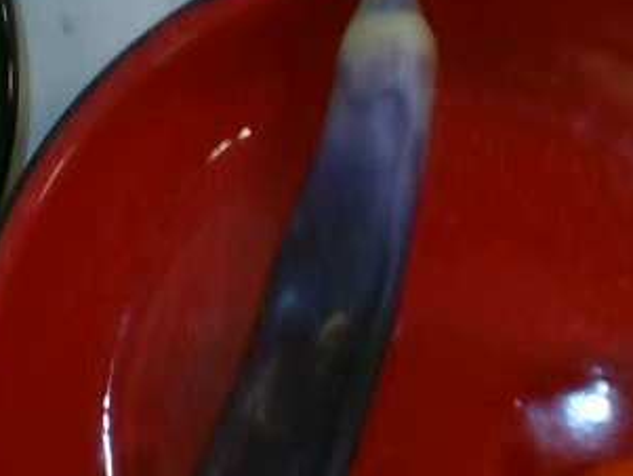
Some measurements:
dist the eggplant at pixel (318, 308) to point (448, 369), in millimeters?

50

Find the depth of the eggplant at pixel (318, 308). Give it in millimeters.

303

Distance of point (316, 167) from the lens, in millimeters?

306

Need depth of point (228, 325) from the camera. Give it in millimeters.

344

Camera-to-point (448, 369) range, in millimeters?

336

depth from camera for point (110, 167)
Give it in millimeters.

333

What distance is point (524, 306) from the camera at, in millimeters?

336

